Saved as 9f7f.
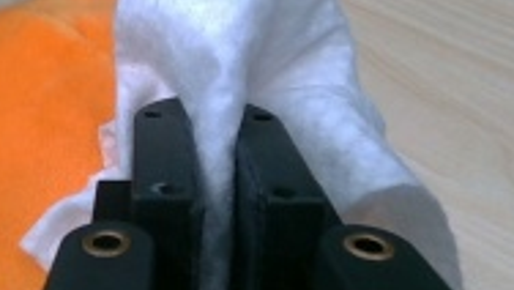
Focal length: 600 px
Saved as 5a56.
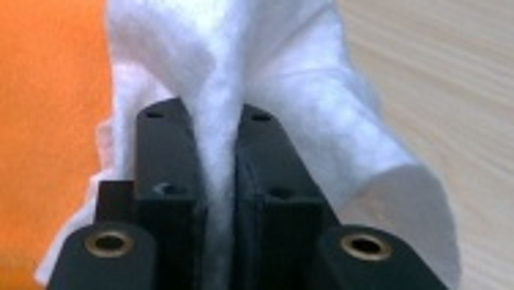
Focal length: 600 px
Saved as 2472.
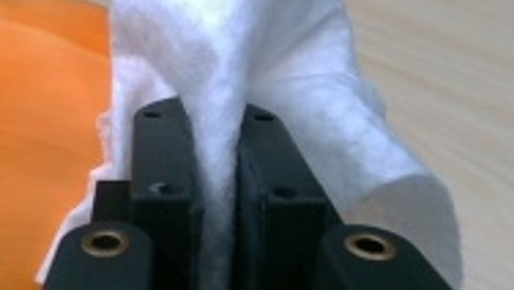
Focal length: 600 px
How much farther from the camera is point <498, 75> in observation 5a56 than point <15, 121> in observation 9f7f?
14.7cm
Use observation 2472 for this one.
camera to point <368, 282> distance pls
6.4cm
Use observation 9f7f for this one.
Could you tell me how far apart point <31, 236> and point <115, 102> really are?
2.9cm
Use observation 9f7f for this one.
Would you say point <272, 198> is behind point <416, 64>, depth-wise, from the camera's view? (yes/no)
No
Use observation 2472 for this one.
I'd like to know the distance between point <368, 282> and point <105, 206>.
3.6cm
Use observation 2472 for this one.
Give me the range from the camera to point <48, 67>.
10.0cm
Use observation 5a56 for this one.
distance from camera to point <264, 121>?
9.6cm
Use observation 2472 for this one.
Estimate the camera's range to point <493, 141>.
22.8cm
